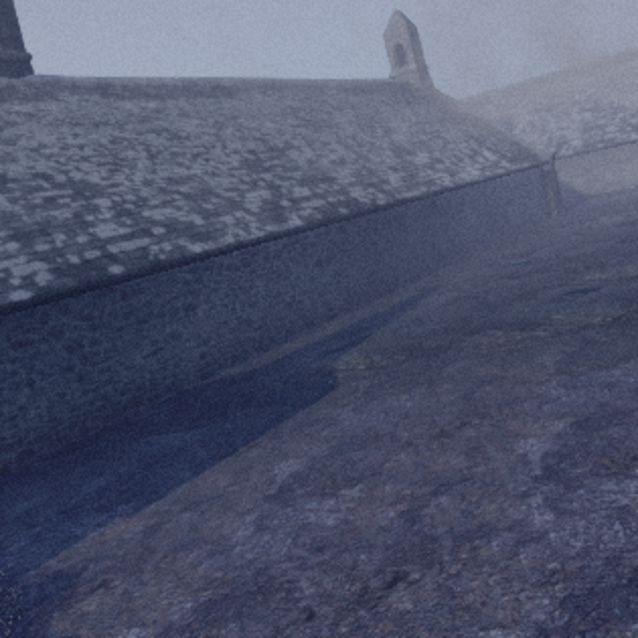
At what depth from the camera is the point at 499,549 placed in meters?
6.17

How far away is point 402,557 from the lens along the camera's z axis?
256 inches

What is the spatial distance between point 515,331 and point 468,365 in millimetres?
2005

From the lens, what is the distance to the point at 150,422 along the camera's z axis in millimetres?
13444

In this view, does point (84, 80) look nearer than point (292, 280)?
No

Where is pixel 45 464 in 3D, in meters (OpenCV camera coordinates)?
(-4.74, 2.43, 12.50)

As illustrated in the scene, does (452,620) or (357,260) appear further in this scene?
(357,260)

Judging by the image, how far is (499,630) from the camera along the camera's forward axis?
5.20 metres

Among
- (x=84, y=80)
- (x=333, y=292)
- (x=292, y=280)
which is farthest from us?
(x=84, y=80)

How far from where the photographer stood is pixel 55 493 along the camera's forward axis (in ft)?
35.7

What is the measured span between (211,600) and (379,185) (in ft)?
57.3

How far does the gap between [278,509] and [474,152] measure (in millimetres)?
24378

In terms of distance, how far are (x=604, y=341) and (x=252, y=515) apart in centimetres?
659

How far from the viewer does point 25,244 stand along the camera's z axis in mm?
13745

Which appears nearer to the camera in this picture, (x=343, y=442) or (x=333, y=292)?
(x=343, y=442)

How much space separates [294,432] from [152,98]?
15515mm

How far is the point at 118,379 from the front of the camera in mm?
14168

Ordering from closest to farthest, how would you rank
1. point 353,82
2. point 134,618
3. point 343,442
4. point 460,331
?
point 134,618 → point 343,442 → point 460,331 → point 353,82

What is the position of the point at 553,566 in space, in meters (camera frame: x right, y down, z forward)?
(2.01, 2.03, 5.72)

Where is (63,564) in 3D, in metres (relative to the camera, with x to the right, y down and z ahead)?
(-2.90, 2.73, 8.39)

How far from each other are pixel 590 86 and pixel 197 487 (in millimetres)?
42624

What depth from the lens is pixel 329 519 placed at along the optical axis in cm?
762

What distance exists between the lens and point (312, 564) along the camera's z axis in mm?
6843
